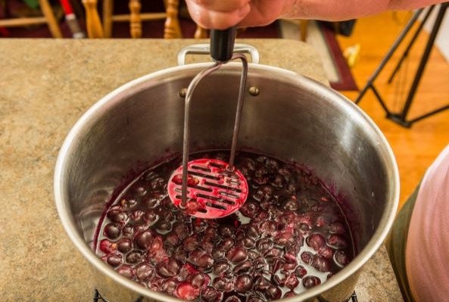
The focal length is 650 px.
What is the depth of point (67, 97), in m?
0.93
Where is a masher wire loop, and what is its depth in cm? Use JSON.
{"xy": [187, 117], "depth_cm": 67.8}
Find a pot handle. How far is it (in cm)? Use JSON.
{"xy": [207, 51], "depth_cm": 74.6}
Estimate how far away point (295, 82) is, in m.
0.78
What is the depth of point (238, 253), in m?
0.73
